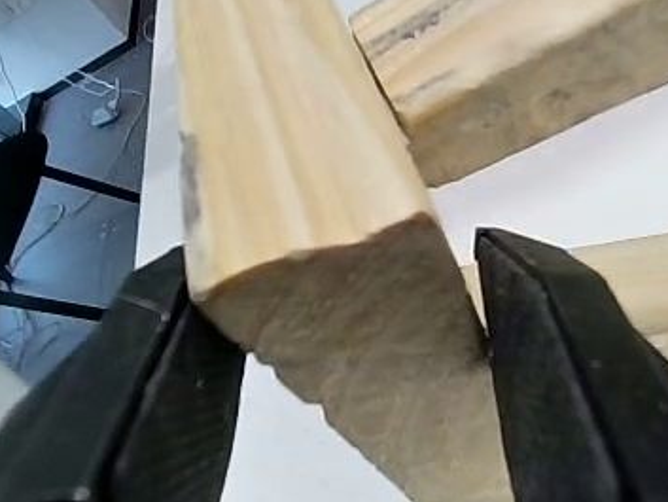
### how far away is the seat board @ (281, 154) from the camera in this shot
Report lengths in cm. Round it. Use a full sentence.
The seat board @ (281, 154) is at a depth of 7 centimetres.

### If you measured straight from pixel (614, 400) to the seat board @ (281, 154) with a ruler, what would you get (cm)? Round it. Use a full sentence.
Measured point to point, pixel (614, 400) and the seat board @ (281, 154) are 5 centimetres apart.

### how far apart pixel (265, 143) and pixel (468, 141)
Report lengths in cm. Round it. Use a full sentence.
Between pixel (265, 143) and pixel (468, 141), the distance is 3 centimetres.

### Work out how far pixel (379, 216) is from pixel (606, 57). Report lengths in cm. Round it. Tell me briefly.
Straight-line distance, pixel (379, 216) to pixel (606, 57): 4 centimetres.

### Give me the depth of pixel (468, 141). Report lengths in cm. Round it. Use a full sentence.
The photo places pixel (468, 141) at a depth of 8 centimetres.

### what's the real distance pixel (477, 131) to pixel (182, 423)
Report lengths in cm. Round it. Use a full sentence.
The 3D distance between pixel (477, 131) and pixel (182, 423) comes to 5 centimetres.

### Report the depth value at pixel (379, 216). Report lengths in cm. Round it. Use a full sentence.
Seen from the camera, pixel (379, 216) lies at a depth of 7 centimetres.

